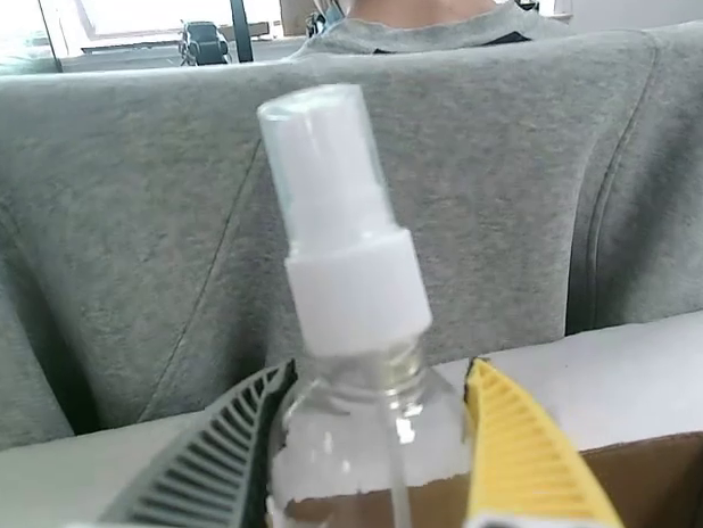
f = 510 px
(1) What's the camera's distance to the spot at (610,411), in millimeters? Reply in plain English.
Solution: From where the picture was taken, the spot at (610,411) is about 273 millimeters away.
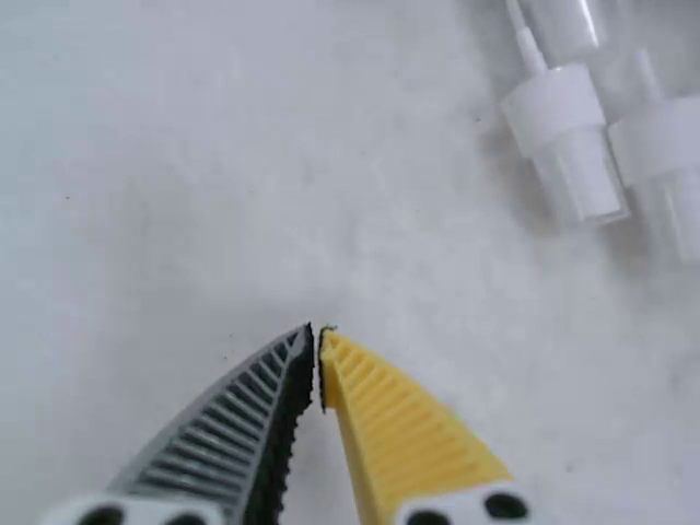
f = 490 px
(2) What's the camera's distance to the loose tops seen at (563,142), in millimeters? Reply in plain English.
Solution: From where the picture was taken, the loose tops seen at (563,142) is about 140 millimeters away.
